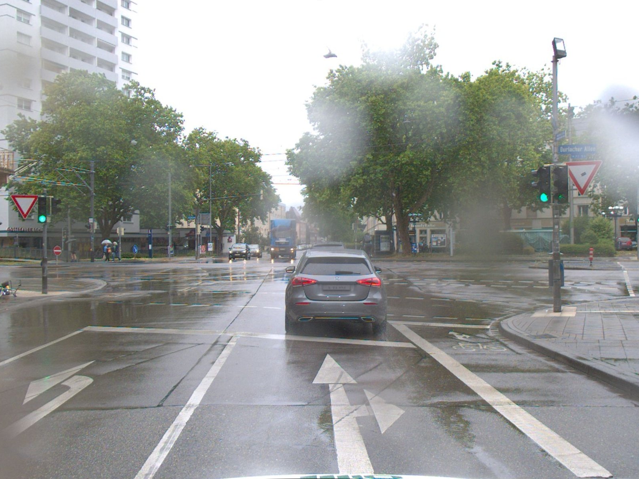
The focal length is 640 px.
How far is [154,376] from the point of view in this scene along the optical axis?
7624 millimetres

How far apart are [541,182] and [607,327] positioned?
4852 millimetres

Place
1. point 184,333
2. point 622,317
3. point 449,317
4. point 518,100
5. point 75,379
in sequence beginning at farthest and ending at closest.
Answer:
point 518,100 → point 449,317 → point 622,317 → point 184,333 → point 75,379

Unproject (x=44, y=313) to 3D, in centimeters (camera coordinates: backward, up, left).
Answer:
(-2085, -230, 888)

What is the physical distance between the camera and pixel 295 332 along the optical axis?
34.3 feet

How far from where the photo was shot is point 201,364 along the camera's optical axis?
27.0 ft

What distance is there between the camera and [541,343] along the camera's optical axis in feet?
30.9

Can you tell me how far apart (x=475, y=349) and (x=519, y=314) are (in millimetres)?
5299

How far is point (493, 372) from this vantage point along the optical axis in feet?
25.6

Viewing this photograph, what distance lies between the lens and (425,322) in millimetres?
10314

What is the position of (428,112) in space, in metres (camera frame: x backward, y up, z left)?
(-52.76, 9.89, -8.91)

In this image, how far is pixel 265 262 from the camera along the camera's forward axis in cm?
1052

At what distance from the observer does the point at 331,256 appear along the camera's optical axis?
10.5 m

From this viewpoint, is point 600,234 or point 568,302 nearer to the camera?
point 568,302

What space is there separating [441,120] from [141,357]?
47.3 meters

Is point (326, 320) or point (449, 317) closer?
point (326, 320)

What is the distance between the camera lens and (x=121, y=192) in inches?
2956

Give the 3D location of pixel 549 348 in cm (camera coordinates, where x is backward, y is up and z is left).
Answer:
(-899, -145, -320)

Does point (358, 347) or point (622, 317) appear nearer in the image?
point (358, 347)

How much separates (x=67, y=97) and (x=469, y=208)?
4869cm

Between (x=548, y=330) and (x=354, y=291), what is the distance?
326cm

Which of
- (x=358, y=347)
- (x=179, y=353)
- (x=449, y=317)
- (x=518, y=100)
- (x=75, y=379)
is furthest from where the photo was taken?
(x=518, y=100)

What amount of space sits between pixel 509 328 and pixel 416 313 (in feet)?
6.46
